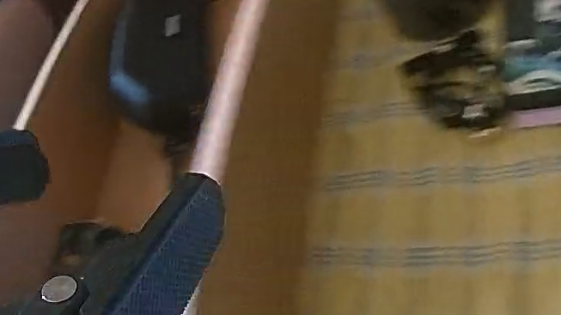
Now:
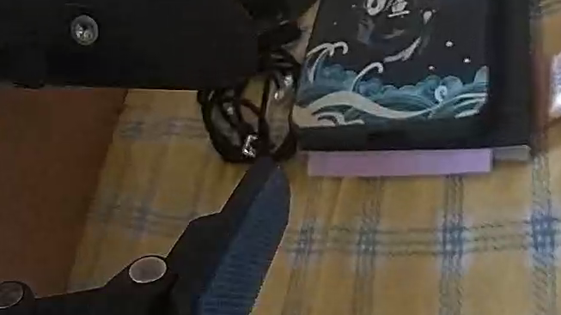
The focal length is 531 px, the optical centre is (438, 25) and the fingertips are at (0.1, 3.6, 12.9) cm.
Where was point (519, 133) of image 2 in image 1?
out of view
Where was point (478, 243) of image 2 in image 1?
out of view
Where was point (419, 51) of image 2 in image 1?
out of view
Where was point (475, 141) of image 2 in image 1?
out of view
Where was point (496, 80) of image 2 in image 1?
out of view
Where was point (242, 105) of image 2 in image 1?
[455, 86]
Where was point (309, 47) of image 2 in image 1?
[500, 44]
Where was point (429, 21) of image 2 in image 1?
out of view
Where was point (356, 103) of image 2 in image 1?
[551, 76]
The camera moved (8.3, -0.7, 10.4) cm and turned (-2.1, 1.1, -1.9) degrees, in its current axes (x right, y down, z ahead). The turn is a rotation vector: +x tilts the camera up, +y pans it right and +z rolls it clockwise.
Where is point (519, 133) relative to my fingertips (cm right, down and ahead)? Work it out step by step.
Same point in image 1: out of view, so can't triangulate
Depth by eye ≈ 16.7 cm
Right of the camera = (x − centre x) × depth / focal length = (519 − 438) × 16.7 / 531 = 2.5 cm
Down from the camera = (y − centre y) × depth / focal length = (133 − 25) × 16.7 / 531 = 3.4 cm
Offset = (right, down, depth) − fingertips = (2.5, 3.4, 16.7) − (0.1, 3.6, 12.9) = (2.4, -0.2, 3.8) cm
Would closing now pinch that exact spot? no
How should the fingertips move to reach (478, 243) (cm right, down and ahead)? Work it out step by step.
Same point in image 1: out of view, so can't triangulate
Depth by eye ≈ 15.4 cm
Right of the camera ≈ 1.2 cm
Down from the camera ≈ 6.7 cm
Offset = (right, down, depth) − fingertips = (1.2, 6.7, 15.4) − (0.1, 3.6, 12.9) = (1.1, 3.1, 2.5) cm
Would closing now pinch that exact spot? no
